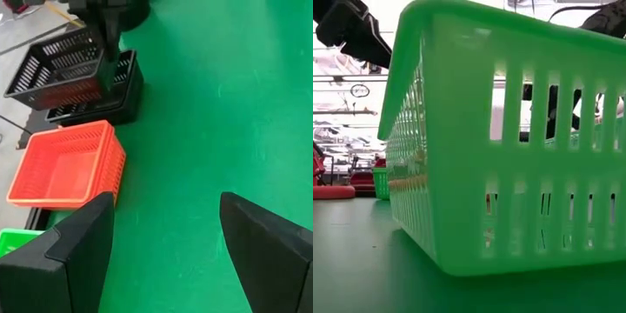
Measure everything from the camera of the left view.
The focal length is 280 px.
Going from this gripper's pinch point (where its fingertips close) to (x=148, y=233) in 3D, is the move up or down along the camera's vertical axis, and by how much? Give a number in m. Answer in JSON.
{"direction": "down", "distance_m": 0.074}

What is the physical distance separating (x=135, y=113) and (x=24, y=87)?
177mm

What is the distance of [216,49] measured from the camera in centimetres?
43.6

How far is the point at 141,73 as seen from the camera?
0.458m

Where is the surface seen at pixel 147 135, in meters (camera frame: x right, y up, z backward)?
(-0.014, 0.030, -0.419)

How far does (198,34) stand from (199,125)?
0.186 meters

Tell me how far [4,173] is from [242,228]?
229.2cm

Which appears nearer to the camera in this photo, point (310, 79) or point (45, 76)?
point (310, 79)

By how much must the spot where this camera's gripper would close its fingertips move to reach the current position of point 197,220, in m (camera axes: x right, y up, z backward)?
(0.042, -0.052, -0.211)

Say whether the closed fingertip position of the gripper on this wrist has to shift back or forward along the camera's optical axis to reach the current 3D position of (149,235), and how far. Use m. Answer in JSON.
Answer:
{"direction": "forward", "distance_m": 0.230}

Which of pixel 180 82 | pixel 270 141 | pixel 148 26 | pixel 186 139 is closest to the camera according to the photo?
pixel 270 141

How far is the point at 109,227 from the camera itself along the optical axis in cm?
9.3

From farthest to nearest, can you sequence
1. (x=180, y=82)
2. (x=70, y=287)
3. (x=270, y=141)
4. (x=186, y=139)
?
(x=180, y=82)
(x=186, y=139)
(x=270, y=141)
(x=70, y=287)

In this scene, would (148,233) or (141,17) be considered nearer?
(148,233)

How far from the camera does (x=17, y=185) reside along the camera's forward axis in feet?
1.320

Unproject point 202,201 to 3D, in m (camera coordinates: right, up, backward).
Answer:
(0.052, -0.052, -0.329)

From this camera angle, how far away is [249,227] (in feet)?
0.272

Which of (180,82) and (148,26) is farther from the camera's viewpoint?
(148,26)

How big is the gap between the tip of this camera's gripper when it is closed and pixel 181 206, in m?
0.233

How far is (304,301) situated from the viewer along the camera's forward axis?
61mm

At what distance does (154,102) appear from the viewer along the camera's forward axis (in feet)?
1.465

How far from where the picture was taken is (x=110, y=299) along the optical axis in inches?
12.75

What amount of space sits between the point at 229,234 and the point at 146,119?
1.152 feet

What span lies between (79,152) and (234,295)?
0.297m

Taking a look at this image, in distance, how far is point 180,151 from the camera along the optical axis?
37.8 cm

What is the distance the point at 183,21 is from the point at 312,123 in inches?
12.22

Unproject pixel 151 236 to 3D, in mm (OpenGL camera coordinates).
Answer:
(-6, -96, -338)
